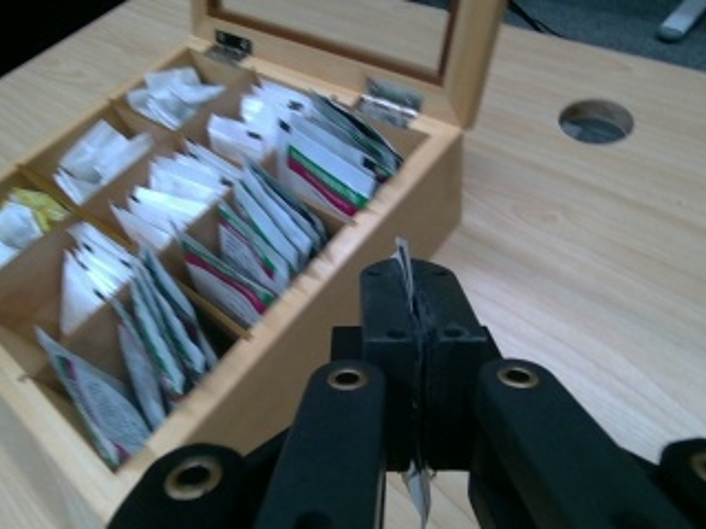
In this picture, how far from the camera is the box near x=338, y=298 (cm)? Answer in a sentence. The depth is 22.1 cm.
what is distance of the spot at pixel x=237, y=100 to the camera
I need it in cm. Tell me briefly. 30.7 cm from the camera.
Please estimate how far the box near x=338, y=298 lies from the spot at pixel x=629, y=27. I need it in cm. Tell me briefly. Approximately 166.5 cm.
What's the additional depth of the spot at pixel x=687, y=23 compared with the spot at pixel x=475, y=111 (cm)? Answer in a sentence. Depth difference is 112.8 cm.
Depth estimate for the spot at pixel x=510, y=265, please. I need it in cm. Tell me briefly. 28.1 cm or so.
